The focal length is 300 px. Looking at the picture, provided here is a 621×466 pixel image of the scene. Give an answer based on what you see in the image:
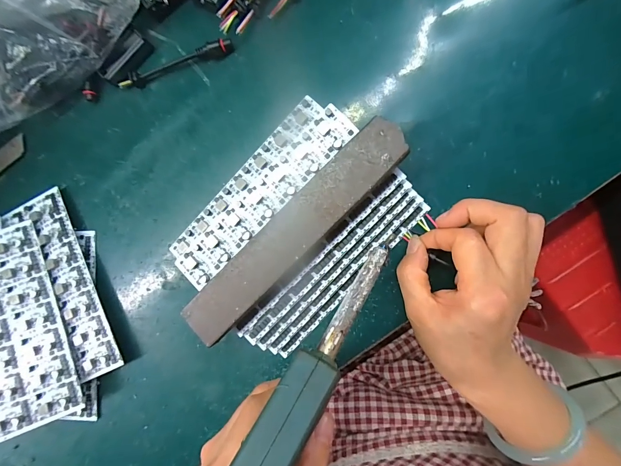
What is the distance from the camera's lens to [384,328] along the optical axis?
10.02 inches

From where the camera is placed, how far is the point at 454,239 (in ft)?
0.682

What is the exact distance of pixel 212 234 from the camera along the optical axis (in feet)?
0.791

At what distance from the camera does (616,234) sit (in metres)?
0.421

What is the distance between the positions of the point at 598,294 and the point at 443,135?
1.337ft

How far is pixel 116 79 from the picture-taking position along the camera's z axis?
0.276 m

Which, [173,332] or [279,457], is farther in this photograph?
[173,332]

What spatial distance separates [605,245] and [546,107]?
0.333m

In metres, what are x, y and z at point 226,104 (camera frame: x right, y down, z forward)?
(-0.076, -0.115, 0.272)

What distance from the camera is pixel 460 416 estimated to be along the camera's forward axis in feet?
0.939

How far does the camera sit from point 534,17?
0.779 feet

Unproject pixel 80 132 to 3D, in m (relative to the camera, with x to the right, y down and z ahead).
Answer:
(-0.219, -0.096, 0.290)

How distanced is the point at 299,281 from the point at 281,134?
0.396 feet

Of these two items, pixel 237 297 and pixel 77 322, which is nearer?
pixel 237 297

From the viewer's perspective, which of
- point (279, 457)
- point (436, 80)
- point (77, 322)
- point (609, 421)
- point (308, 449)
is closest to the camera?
point (279, 457)

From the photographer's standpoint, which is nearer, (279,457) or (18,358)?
(279,457)

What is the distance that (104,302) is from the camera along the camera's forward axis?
0.280 metres

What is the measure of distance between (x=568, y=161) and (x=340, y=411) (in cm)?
29.7

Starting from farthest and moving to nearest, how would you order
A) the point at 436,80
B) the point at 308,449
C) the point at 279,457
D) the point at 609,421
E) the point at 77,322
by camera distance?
the point at 609,421 > the point at 77,322 > the point at 436,80 > the point at 308,449 > the point at 279,457

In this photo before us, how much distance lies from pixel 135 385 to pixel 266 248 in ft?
0.649

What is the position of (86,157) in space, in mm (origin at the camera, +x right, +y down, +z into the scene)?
(-212, -72, 287)

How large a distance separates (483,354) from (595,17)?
0.890 ft

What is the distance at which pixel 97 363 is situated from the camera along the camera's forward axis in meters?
0.273
